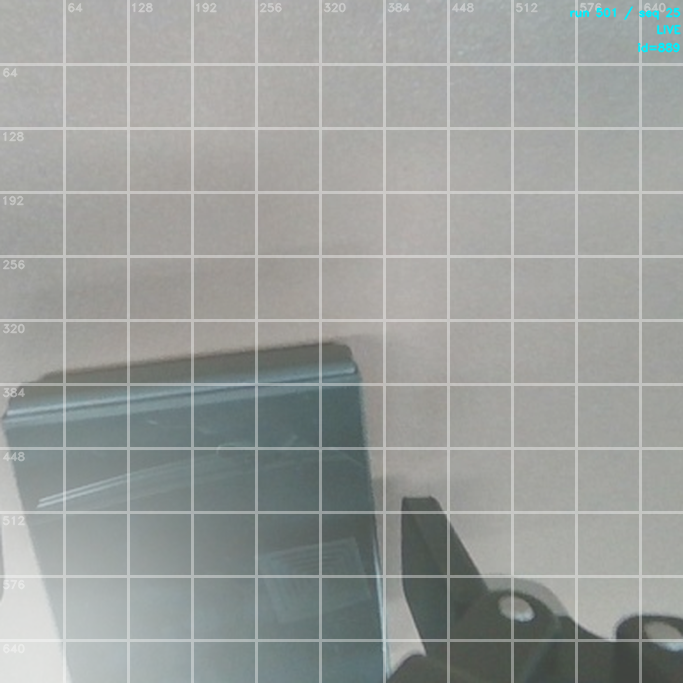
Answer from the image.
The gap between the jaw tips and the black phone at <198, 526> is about 30 mm.
